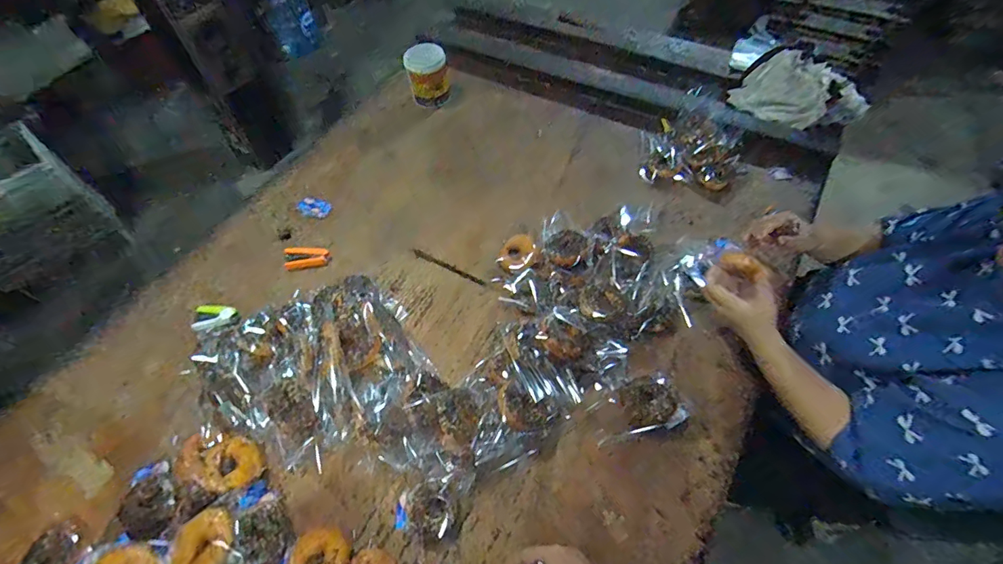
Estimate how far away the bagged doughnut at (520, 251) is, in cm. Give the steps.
Edge pixels: (497, 263), (535, 243)
Real span: about 9.5 cm
Apparent span = sqrt((535 - 497)^2 + (263 - 243)^2) = 43 px
Focal length: about 460 px
Depth = focal length * real span / apparent span = 460 * 9.5 / 43 = 101.6 cm
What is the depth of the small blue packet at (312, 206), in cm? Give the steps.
Edge pixels: (297, 203), (330, 212)
Real span: about 8.4 cm
Apparent span = sqrt((330 - 297)^2 + (212 - 203)^2) = 34 px
Depth = focal length * real span / apparent span = 460 * 8.4 / 34 = 113.6 cm
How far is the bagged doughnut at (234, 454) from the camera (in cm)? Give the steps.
Edge pixels: (203, 463), (265, 463)
Real span: about 10.5 cm
Apparent span = 265 - 203 = 62 px
Depth = focal length * real span / apparent span = 460 * 10.5 / 62 = 77.9 cm
